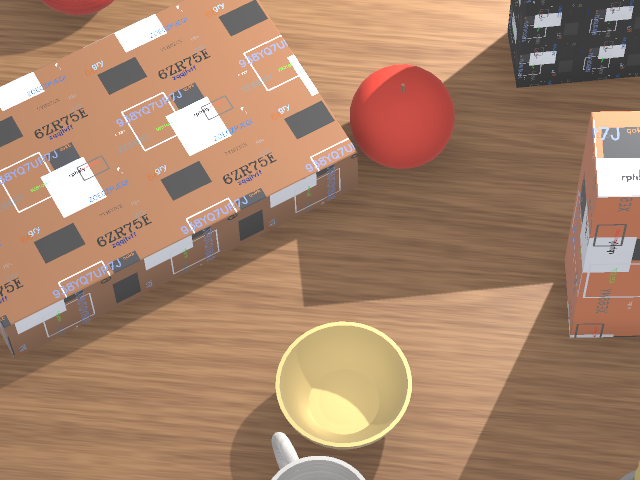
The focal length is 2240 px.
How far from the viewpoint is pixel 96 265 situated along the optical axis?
1669 mm

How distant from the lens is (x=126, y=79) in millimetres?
1742

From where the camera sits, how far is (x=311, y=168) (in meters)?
1.70

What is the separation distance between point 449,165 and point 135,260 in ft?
0.89

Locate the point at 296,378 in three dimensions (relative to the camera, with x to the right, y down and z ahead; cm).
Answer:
(-1.8, 10.3, 166.9)

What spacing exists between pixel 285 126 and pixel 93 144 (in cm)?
14.8

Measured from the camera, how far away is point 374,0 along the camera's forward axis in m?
1.84

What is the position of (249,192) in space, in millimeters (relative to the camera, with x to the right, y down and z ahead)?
(-53, -36, 1695)

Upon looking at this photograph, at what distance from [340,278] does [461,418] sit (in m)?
0.15

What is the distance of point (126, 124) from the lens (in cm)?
172.4

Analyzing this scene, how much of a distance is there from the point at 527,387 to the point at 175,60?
1.230 feet

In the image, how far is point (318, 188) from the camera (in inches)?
67.97

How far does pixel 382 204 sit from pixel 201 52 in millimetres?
185

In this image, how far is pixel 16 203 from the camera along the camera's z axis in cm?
169.4

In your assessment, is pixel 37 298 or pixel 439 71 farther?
pixel 439 71

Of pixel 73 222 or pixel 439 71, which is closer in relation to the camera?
pixel 73 222

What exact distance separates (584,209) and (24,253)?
1.380 feet

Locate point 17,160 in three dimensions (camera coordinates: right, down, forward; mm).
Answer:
(-232, -61, 1711)

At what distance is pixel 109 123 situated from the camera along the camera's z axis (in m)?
1.72

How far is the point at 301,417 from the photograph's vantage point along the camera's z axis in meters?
1.66
